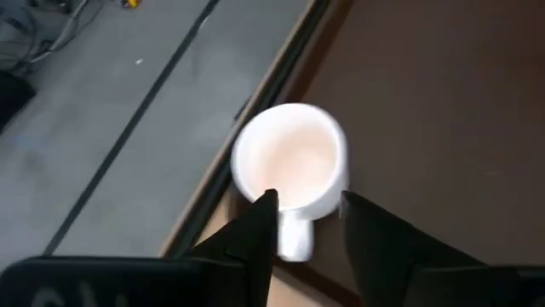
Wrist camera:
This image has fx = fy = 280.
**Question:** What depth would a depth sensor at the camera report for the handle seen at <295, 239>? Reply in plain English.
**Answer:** Approximately 8.2 inches.

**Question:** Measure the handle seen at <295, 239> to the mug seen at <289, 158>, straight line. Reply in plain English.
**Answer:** It's about 2.4 inches.

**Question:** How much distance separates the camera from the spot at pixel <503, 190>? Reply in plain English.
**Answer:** Maybe 9.7 inches.

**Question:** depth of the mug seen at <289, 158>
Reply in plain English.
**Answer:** 8.5 inches, roughly.

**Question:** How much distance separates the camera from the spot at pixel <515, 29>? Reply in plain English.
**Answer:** 11.7 inches, roughly.

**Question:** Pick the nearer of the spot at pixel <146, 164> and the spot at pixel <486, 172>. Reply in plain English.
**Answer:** The spot at pixel <486, 172> is the nearer one.

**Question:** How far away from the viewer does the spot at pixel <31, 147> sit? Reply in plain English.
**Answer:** It's about 65.0 inches away.

